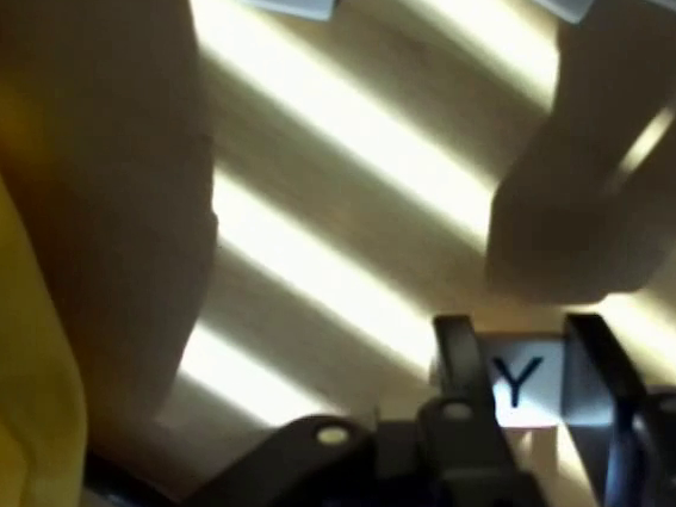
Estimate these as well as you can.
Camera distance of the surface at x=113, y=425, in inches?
7.8 inches.
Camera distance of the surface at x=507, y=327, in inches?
7.3 inches.
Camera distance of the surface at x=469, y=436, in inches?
4.7 inches.
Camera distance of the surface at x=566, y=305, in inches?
7.2 inches.
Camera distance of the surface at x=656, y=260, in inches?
7.1 inches.
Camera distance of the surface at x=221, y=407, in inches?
7.7 inches.
